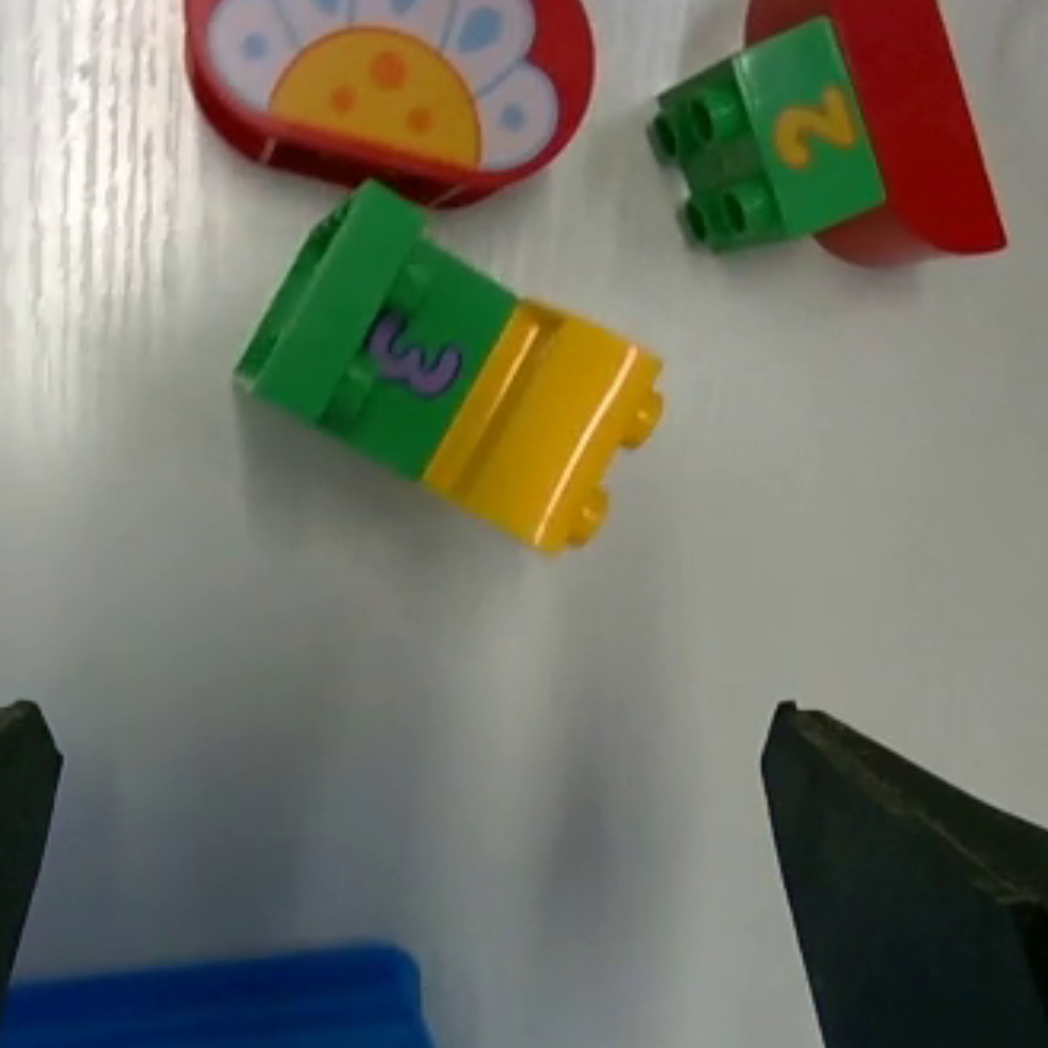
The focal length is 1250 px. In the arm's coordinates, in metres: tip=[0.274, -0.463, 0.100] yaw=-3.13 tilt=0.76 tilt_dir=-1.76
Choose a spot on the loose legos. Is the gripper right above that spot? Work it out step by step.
Loose legos: at (450, 377)
Spot straight below the gripper: (339, 625)
Error right in the picture ≈ 0.013 m
Error up in the picture ≈ 0.044 m
Picture right, in the arm's axes = (cos(yaw), sin(yaw)) = (cos(-3.13), sin(-3.13)) = (-1.000, -0.012)
Picture up, in the arm's axes = (-sin(yaw), cos(yaw)) = (0.012, -1.000)
Move = error right × picture right + error up × picture up = 0.013 × (-1.000, -0.012) + 0.044 × (0.012, -1.000) = (-0.012, -0.044) m
Target = tip + move = (0.274, -0.463) + (-0.012, -0.044) = (0.262, -0.507) m
Length of the move = √((-0.012)² + (-0.044)²) = 0.046 m
Lined up (within 0.02 m)? 0.046 ≥ 0.02, so no
